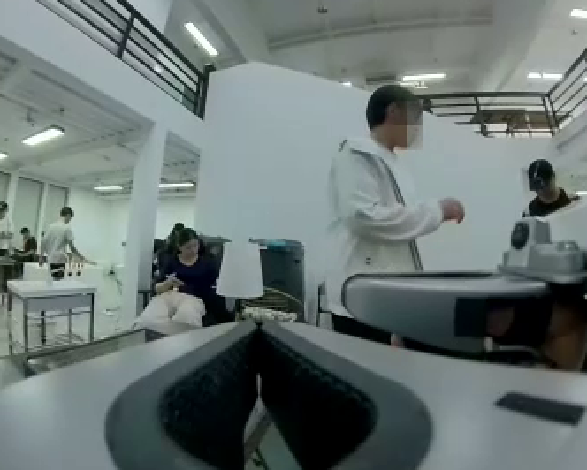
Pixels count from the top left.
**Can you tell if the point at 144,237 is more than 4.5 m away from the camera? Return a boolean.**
false

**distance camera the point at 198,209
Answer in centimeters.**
342.4

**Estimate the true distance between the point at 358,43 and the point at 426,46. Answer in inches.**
76.0

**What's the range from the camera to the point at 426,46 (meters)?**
5.870

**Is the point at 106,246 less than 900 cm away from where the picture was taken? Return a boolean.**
true

